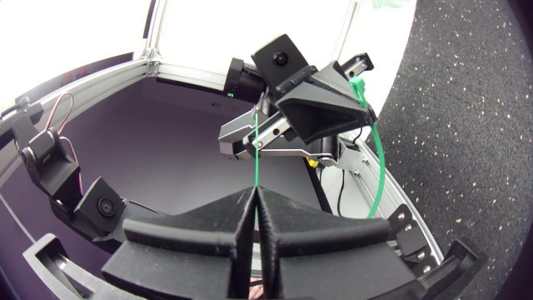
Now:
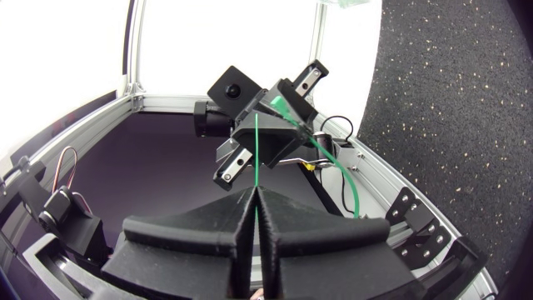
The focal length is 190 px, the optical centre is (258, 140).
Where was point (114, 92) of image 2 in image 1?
[131, 53]
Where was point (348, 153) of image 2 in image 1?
[353, 156]
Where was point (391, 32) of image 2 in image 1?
[419, 41]
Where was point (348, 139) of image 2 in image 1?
[355, 141]
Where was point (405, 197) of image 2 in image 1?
[401, 215]
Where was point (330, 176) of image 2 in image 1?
[330, 176]
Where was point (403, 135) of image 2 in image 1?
[413, 149]
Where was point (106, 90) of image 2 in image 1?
[123, 51]
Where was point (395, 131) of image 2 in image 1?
[405, 143]
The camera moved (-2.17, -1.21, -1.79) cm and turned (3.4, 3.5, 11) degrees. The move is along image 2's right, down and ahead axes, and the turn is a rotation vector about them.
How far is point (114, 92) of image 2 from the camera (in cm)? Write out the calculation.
Match in image 1: (131, 53)
Lens distortion: too large to triangulate
Depth ~ 54.1 cm
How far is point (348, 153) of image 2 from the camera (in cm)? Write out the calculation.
Match in image 1: (353, 156)
Lens distortion: too large to triangulate
Depth ~ 44.8 cm
